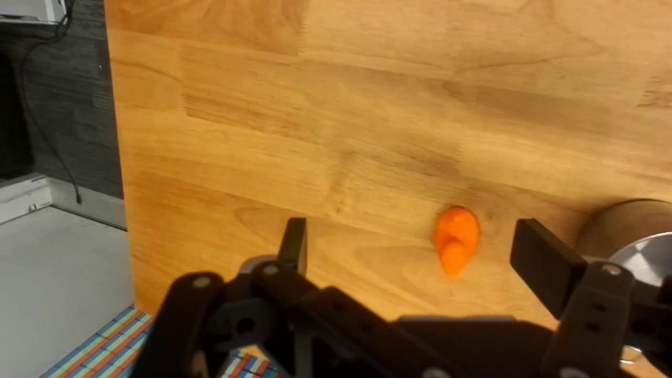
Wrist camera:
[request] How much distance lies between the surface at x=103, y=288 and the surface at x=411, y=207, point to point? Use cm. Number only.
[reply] 134.6
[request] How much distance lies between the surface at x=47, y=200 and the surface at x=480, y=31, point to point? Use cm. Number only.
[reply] 205.3
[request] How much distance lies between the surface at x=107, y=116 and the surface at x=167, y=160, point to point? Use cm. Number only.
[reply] 130.4
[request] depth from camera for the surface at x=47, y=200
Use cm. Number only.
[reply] 175.6
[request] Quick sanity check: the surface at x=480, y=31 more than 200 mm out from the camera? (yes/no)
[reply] Yes
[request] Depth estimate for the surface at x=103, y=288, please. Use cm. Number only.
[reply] 132.8
